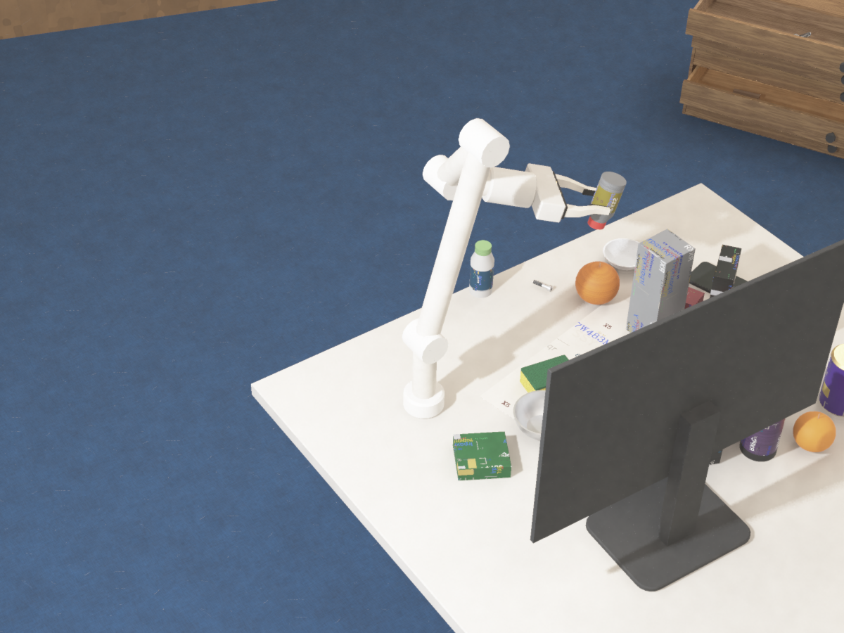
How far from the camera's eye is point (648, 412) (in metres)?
2.027

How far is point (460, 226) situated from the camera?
2.236 m

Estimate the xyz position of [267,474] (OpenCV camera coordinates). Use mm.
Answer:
(-336, 344, 3152)

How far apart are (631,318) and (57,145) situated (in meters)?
2.081

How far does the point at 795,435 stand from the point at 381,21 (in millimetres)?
2596

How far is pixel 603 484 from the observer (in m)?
2.076

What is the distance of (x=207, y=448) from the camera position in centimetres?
320.6

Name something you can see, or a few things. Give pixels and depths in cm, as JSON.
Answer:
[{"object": "bowl", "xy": [621, 253], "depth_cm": 278.4}, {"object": "bottle", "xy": [482, 270], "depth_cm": 264.2}]

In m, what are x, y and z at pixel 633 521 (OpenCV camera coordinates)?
(0.332, 0.323, 2.275)

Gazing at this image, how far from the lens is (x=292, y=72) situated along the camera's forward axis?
4367 millimetres

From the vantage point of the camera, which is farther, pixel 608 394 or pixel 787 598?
pixel 787 598

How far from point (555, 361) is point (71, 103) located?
223.5 cm

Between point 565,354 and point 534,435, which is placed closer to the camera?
point 534,435

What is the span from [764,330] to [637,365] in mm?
242

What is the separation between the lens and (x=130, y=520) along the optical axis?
10.002 feet

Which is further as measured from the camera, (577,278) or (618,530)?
(577,278)

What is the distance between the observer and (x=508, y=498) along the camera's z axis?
231.9cm

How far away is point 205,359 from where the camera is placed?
342.0cm
